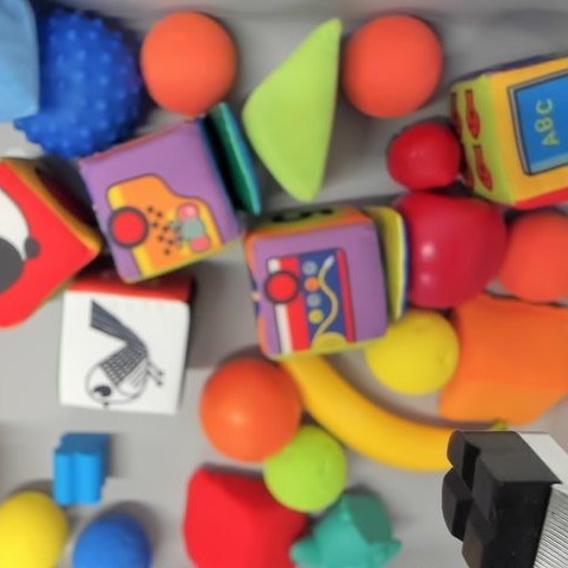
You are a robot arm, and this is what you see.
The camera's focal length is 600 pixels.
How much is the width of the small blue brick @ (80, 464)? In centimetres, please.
3.9 cm, roughly.

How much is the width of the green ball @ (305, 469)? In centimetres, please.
6.0 cm, roughly.

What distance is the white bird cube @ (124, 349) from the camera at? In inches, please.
Depth: 15.0 in.

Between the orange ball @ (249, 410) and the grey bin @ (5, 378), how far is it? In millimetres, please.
That's roughly 198 mm.

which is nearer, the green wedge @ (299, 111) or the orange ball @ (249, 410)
That would be the green wedge.

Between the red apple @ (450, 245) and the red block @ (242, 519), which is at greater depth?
The red block is farther.

